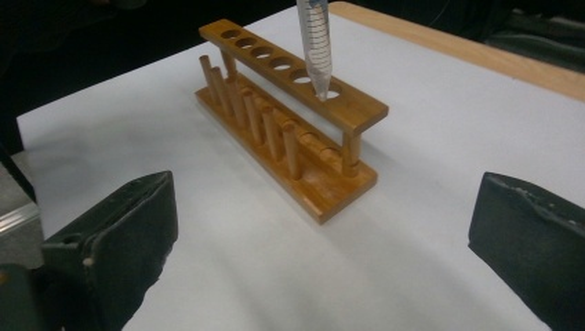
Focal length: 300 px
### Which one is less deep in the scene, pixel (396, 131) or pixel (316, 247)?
The nearer one is pixel (316, 247).

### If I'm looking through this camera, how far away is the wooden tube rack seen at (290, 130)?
Around 22.9 centimeters.

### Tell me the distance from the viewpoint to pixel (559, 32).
About 159.2 centimeters from the camera.

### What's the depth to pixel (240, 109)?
I'd estimate 30.2 centimeters.

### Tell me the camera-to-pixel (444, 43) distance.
About 47.1 centimeters from the camera.

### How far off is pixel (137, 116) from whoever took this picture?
38.0 centimeters from the camera.

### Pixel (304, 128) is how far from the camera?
I'd estimate 30.8 centimeters.

